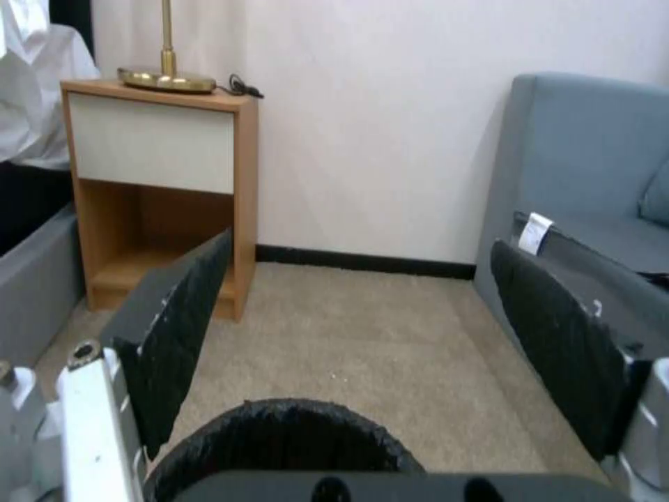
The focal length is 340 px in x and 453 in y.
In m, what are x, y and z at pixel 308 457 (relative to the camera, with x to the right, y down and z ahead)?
(-0.031, 0.171, 0.376)

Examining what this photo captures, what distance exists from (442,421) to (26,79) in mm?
954

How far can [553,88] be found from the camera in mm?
1012

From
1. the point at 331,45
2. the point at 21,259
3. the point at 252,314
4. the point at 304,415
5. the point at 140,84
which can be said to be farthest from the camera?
the point at 331,45

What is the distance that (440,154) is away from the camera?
117.9 centimetres

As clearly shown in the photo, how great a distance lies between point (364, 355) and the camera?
887mm

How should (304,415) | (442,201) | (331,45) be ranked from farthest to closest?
1. (442,201)
2. (331,45)
3. (304,415)

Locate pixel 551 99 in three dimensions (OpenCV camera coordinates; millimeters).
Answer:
(642, -339, 1016)

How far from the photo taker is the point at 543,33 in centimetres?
108.8

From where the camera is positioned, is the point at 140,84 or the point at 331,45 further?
the point at 331,45

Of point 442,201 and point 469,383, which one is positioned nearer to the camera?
point 469,383

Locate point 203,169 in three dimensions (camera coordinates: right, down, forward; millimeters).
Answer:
(-320, -147, 818)

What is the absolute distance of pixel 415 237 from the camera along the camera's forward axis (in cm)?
124.9

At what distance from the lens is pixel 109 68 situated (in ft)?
3.465

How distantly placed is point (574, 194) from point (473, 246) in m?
0.338

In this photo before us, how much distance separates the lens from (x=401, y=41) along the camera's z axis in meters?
1.078

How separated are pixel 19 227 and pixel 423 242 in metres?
1.134

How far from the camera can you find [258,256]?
1225mm

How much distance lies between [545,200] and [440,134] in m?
0.359

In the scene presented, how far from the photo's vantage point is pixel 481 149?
3.880ft

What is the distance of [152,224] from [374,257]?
0.776m

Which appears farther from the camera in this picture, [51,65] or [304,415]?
[51,65]

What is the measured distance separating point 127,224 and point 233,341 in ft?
1.559
